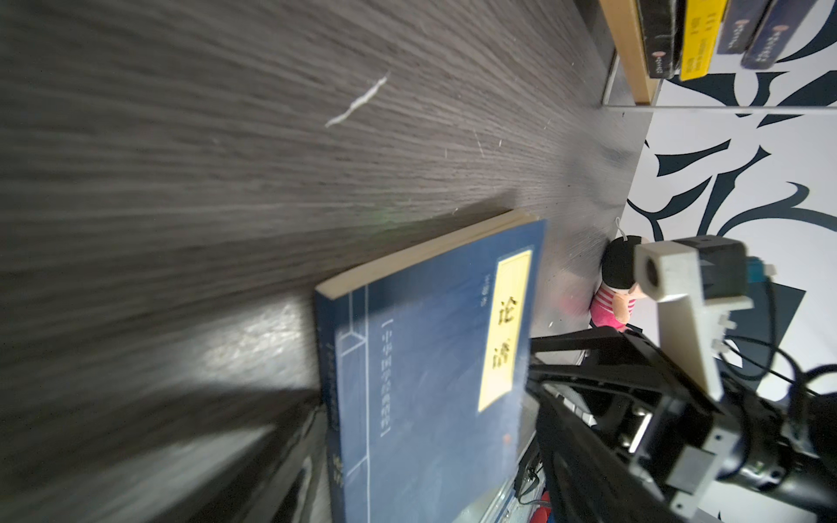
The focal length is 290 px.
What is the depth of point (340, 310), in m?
0.08
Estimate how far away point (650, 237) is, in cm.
63.4
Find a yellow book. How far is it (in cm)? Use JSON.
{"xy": [702, 35], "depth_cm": 13.8}
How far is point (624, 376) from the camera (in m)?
0.18
